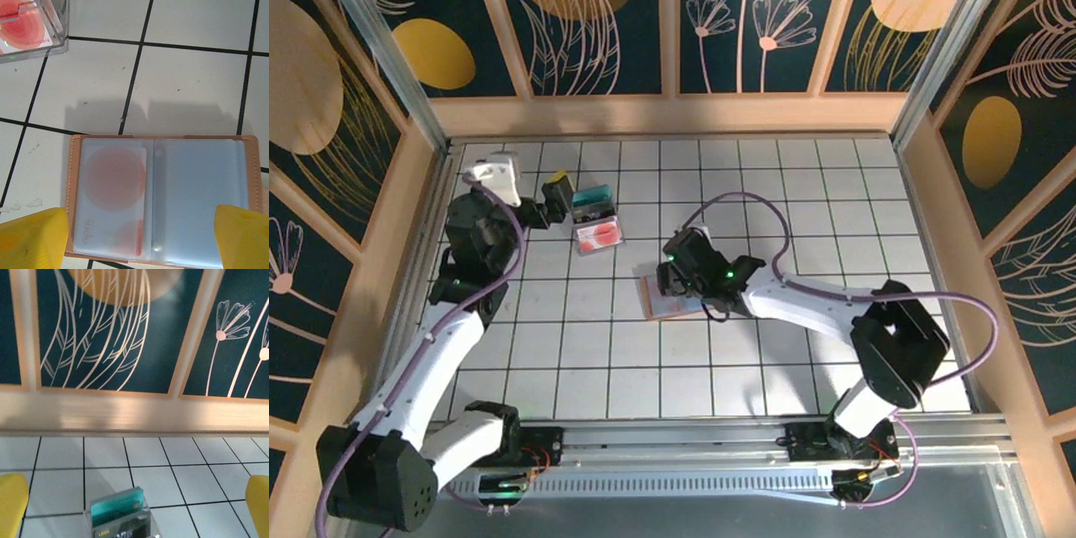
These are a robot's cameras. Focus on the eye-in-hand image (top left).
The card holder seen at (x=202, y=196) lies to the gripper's right.
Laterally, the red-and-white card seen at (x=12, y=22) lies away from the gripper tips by 0.119 m left.
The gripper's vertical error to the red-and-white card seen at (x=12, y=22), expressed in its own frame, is 0.077 m up.
